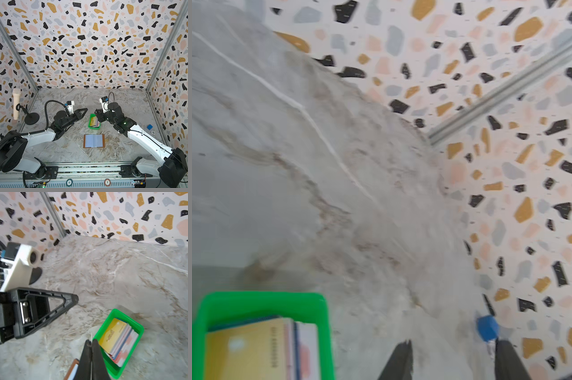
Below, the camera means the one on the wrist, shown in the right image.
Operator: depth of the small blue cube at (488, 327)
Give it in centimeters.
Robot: 54.2 cm
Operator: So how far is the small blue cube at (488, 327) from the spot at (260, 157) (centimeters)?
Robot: 46.4 cm
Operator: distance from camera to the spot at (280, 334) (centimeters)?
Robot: 23.8 cm
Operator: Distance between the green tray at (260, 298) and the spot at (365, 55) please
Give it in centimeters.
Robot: 45.4 cm
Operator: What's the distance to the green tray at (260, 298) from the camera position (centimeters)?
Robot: 24.1 cm
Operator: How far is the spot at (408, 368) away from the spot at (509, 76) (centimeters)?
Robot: 76.7 cm
